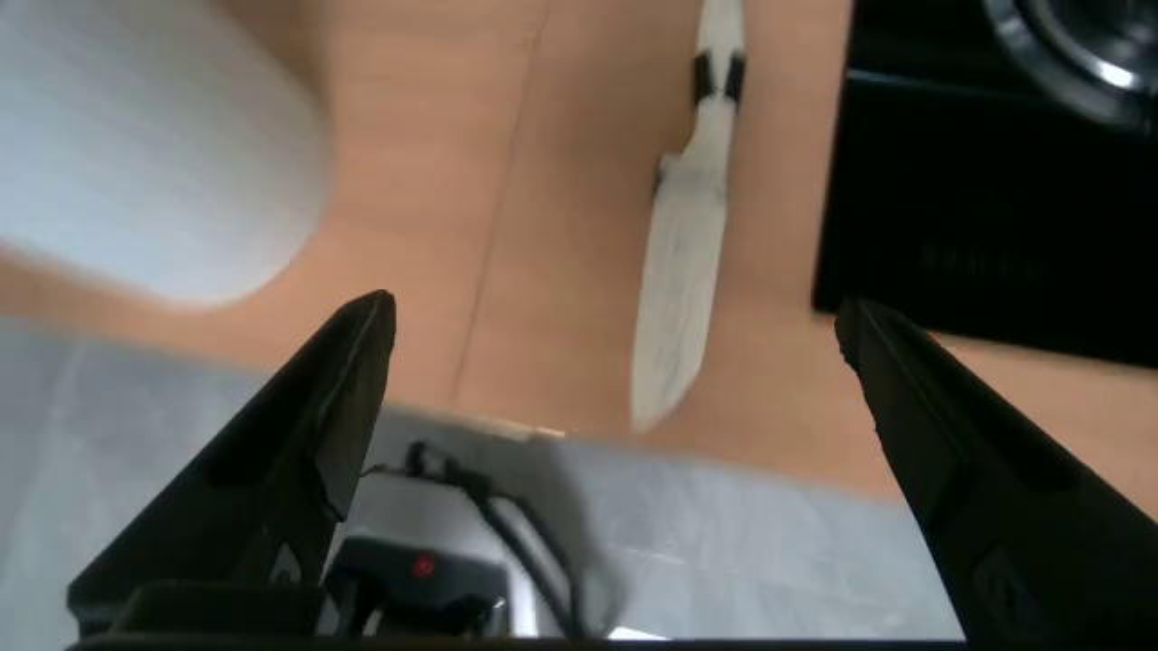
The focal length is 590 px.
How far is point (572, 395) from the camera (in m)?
0.354
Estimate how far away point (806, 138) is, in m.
0.373
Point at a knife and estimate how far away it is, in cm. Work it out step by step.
Position in the image: (686, 270)
Edges: (653, 210), (725, 221)
Size in pixels = √((725 - 653)² + (221 - 210)²) = 73 px
Real size ≈ 4.4 cm
Depth = focal length · real size / size in pixels = 590 · 4.4 / 73 = 35.6 cm
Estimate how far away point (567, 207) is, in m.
0.380
